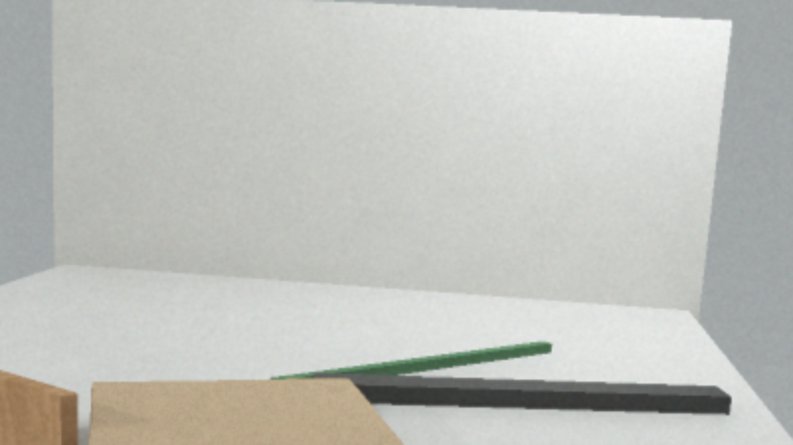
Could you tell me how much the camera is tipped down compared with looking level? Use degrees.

6

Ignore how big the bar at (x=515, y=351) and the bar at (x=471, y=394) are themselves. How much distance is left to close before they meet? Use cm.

0.7

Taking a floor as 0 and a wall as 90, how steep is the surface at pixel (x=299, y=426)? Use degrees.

0

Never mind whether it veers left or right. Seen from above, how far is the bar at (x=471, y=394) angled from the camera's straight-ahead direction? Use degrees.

85

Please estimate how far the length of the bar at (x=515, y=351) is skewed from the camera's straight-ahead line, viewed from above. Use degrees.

51

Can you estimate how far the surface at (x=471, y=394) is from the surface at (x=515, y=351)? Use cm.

16.5

